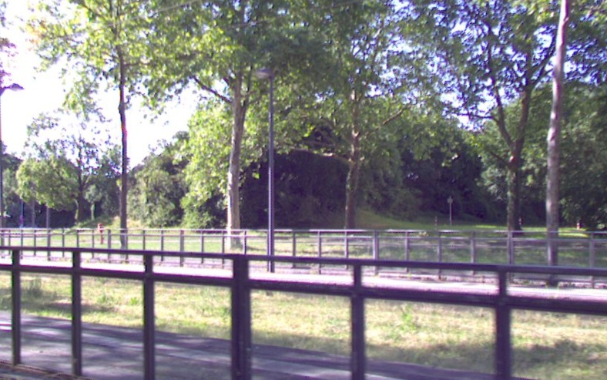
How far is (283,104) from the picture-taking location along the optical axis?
45.3 metres

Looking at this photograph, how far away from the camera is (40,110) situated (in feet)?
213

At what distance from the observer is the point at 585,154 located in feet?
215

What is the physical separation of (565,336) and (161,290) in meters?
8.63

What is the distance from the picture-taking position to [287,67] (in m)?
30.5

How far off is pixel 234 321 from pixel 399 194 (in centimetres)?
5112

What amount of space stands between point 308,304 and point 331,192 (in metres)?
37.4

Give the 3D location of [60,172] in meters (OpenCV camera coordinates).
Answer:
(-21.23, -1.52, 65.48)

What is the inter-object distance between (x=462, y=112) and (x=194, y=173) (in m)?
15.9

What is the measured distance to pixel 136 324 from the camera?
1036 cm

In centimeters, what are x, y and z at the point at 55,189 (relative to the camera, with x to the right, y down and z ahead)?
(-2108, -7, 6350)

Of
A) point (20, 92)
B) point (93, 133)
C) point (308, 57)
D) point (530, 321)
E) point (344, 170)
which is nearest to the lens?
point (530, 321)

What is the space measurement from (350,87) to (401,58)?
5.09 m

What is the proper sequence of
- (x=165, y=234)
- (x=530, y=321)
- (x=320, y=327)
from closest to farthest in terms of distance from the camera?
(x=320, y=327)
(x=530, y=321)
(x=165, y=234)

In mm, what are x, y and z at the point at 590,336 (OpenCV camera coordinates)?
(3360, 1682, 9381)

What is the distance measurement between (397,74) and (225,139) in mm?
9942

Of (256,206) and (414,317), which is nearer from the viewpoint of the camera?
(414,317)

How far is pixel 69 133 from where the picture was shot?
63404mm

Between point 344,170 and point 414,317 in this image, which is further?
point 344,170

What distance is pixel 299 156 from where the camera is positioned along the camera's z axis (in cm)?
5012

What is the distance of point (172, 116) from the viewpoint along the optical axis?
40.7 m

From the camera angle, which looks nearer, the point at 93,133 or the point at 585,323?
the point at 585,323

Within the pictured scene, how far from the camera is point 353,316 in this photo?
11303 mm
